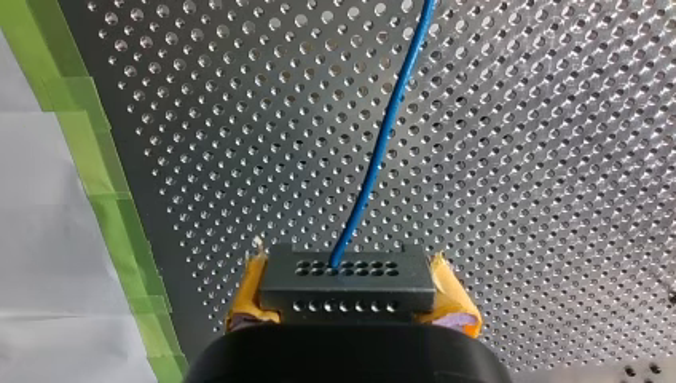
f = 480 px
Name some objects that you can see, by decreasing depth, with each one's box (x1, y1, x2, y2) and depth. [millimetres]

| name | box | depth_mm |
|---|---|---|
| white sheet | [0, 35, 156, 383] | 535 |
| green tape | [0, 0, 188, 383] | 365 |

